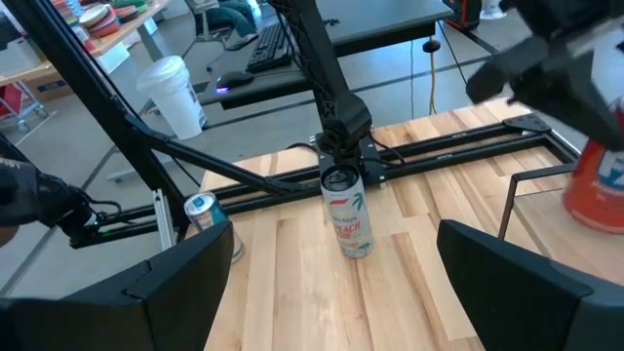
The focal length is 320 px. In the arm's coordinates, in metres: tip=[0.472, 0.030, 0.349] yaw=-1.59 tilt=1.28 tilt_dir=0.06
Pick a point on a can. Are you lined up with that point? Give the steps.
Can: pixel (595, 190)
Where the gripper would land if lowered straight down: below the picture
Gap right in the picture ≈ 0.191 m
Gap up in the picture ≈ 0.116 m
Picture right, in the arm's axes = (cos(yaw), sin(yaw)) = (cos(-1.59), sin(-1.59)) = (-0.019, -1.000)
Picture up, in the arm's axes = (-sin(yaw), cos(yaw)) = (1.000, -0.019)
Move = gap right * picture right + gap up * picture up = 0.191 * (-0.019, -1.000) + 0.116 * (1.000, -0.019) = (0.112, -0.193) m
Goal = tip + move = (0.472, 0.030) + (0.112, -0.193) = (0.584, -0.163) m
Distance to move = sqrt(0.112^2 + (-0.193)^2) = 0.223 m
Lined up (within 0.02 m)? 0.223 >= 0.02, so no
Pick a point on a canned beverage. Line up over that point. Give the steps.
Canned beverage: pixel (341, 180)
Where the gripper would land if lowered straight down: below the picture
Gap right in the picture ≈ -0.014 m
Gap up in the picture ≈ 0.258 m
Picture right, in the arm's axes = (cos(yaw), sin(yaw)) = (cos(-1.59), sin(-1.59)) = (-0.019, -1.000)
Picture up, in the arm's axes = (-sin(yaw), cos(yaw)) = (1.000, -0.019)
Move = gap right * picture right + gap up * picture up = -0.014 * (-0.019, -1.000) + 0.258 * (1.000, -0.019) = (0.258, 0.009) m
Goal = tip + move = (0.472, 0.030) + (0.258, 0.009) = (0.730, 0.039) m
Distance to move = sqrt(0.258^2 + 0.009^2) = 0.258 m
Lined up before the move (within 0.02 m)? 0.258 >= 0.02, so no
